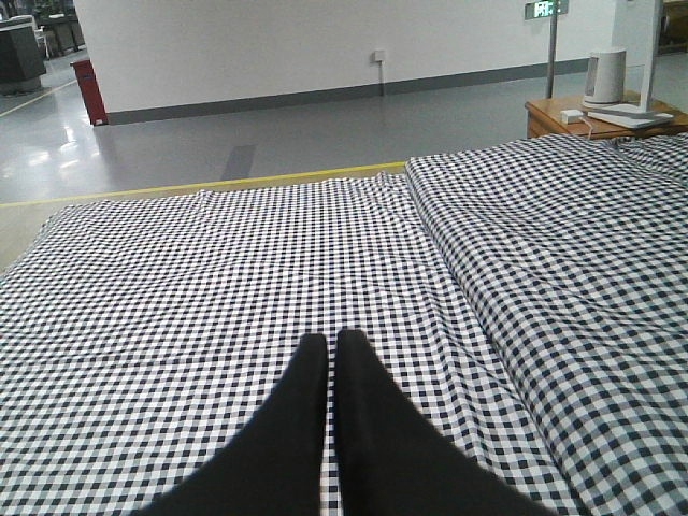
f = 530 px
* **which farther pixel [139, 67] or pixel [370, 156]:** Pixel [139, 67]
* **Euclidean pixel [633, 391]–pixel [380, 61]:** 416 cm
* **distance from camera to pixel [380, 61]:** 442 cm
* **camera depth of pixel [310, 214]:** 130 cm
* **closest between pixel [180, 258] and pixel [633, 391]:** Pixel [633, 391]
* **estimated depth of pixel [607, 360]:** 63 cm
* **pixel [370, 156] / pixel [180, 258] distance:** 213 cm
